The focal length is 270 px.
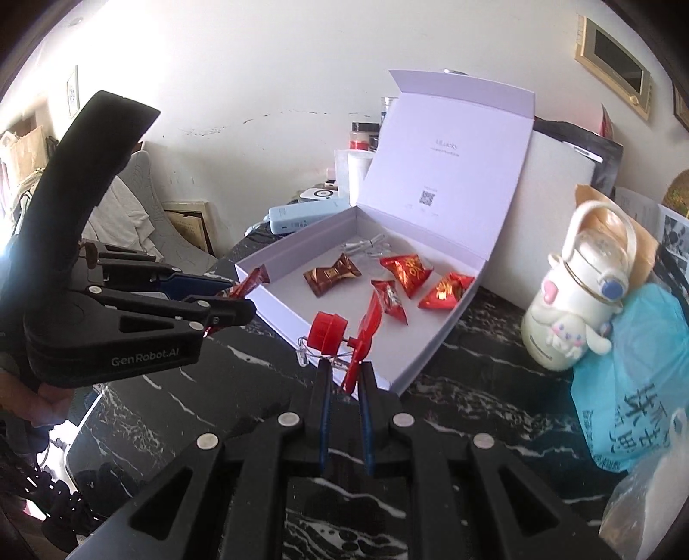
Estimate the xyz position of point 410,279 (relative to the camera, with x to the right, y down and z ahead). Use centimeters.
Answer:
(8.6, -2.4, 32.7)

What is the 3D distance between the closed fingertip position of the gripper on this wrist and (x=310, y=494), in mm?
132

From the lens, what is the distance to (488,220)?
11.62 inches

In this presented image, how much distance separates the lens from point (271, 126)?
1.903 ft

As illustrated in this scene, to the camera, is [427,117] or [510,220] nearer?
[510,220]

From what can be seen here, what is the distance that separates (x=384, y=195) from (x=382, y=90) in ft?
0.996

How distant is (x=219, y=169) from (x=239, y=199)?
0.127 meters

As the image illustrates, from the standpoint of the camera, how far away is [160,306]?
0.103 m

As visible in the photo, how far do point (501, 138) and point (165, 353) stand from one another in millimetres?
416

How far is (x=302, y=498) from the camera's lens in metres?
0.167

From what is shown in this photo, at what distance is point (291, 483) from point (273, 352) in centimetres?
14.0

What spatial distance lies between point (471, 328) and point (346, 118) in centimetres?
52.3

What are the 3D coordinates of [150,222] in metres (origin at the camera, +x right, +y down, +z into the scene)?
(-0.687, -0.272, 0.738)

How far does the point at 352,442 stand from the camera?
205 millimetres

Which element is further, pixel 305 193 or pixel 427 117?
pixel 305 193

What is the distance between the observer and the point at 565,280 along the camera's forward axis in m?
0.194

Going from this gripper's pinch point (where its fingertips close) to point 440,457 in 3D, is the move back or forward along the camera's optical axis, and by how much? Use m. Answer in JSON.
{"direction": "back", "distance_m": 0.073}

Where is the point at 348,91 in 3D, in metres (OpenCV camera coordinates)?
(0.013, -0.467, 0.467)

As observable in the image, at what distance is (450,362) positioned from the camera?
264 mm

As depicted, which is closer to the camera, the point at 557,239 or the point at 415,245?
the point at 557,239

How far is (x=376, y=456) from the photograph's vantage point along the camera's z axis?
64mm

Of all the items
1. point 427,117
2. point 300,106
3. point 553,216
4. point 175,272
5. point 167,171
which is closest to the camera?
point 175,272

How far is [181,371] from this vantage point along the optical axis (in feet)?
0.820

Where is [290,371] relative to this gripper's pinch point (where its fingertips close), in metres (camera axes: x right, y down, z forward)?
(-0.054, 0.038, 0.130)

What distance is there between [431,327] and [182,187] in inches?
39.92

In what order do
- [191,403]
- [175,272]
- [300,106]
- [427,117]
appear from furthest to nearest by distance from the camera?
[300,106]
[427,117]
[191,403]
[175,272]

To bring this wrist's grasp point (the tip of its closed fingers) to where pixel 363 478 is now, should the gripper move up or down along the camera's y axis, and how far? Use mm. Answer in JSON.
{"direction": "down", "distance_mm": 112}
